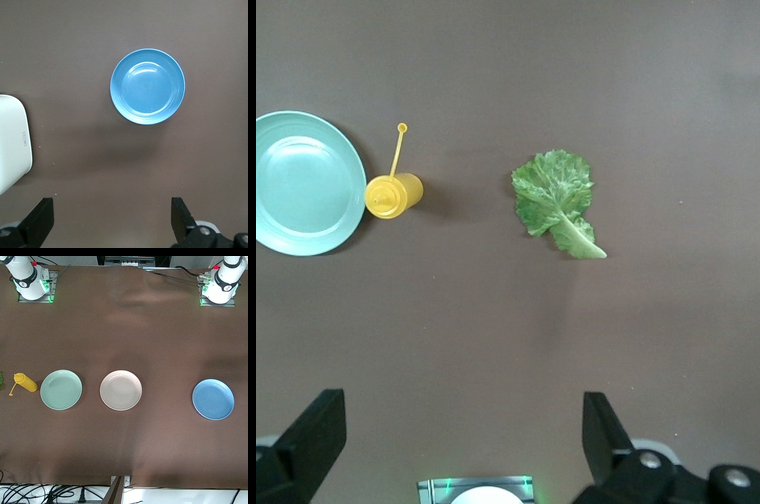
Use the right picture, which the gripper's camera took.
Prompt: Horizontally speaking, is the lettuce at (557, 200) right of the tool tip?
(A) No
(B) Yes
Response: (B)

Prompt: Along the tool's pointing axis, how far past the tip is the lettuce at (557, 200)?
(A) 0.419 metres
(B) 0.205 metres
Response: (A)

